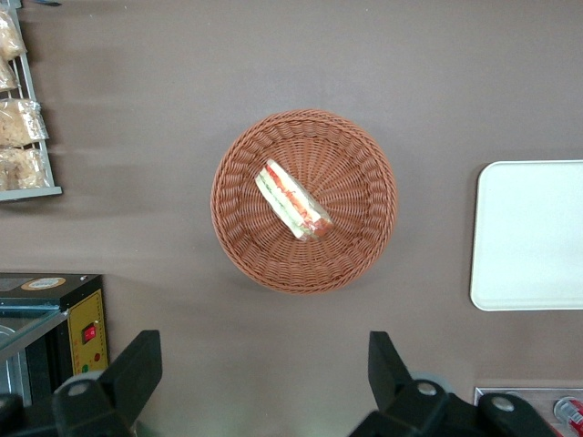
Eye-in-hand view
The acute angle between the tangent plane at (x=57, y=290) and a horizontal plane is 88 degrees.
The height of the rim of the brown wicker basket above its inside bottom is 45 millimeters.
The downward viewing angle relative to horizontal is 81 degrees.
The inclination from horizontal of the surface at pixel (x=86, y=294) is 89 degrees.
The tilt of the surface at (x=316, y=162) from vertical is 87 degrees.
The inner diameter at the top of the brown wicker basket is 275 millimeters.
